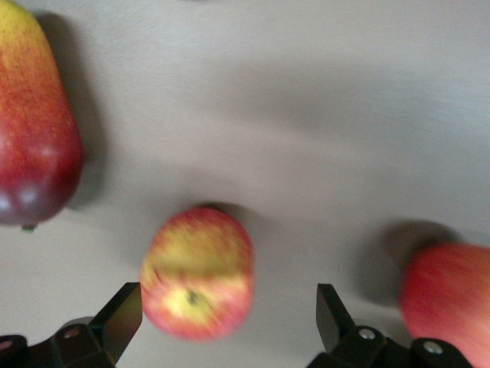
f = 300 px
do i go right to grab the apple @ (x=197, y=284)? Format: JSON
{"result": false}
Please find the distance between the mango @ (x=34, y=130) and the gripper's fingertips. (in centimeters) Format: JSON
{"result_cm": 13.3}
